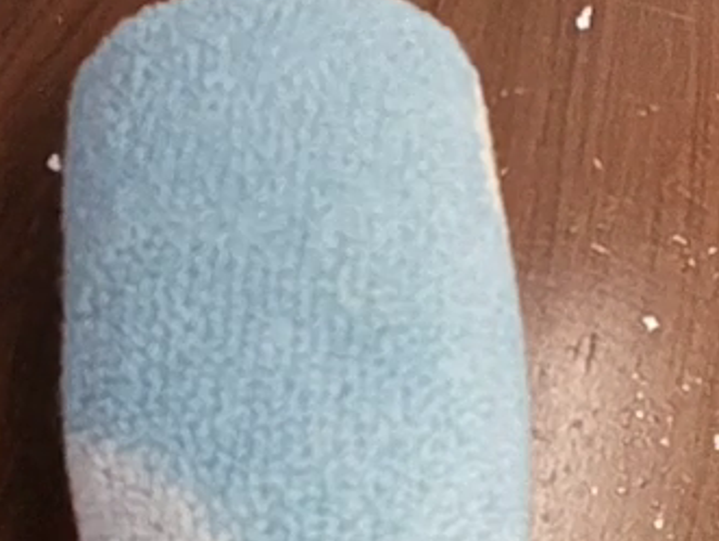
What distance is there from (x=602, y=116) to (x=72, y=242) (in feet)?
0.404

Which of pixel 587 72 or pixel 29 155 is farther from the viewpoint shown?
pixel 587 72

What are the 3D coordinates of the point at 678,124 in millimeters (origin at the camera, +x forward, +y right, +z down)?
(163, 76, -36)

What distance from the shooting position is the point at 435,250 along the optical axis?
0.232 feet

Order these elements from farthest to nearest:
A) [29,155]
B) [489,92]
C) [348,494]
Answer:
1. [489,92]
2. [29,155]
3. [348,494]

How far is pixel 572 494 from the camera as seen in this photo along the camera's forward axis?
0.412 ft

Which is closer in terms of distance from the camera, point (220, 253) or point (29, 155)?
point (220, 253)

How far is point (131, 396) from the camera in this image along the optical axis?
63 millimetres

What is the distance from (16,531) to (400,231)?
7.9cm

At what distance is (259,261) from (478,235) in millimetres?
24

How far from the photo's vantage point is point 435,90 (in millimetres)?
78

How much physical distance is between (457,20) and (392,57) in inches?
3.50

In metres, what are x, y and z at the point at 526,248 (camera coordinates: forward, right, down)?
(0.140, 0.032, -0.005)

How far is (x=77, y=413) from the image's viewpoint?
0.221ft

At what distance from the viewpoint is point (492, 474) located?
0.224 feet

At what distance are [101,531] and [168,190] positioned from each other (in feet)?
0.109

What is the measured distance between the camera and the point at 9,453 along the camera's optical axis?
0.105 meters

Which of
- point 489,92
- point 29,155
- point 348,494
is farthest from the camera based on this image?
point 489,92

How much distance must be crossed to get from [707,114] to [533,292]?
0.076 metres

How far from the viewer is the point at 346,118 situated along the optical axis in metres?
0.070

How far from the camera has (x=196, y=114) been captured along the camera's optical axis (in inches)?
2.70

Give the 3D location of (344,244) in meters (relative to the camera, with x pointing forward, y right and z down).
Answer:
(0.066, -0.001, -0.002)
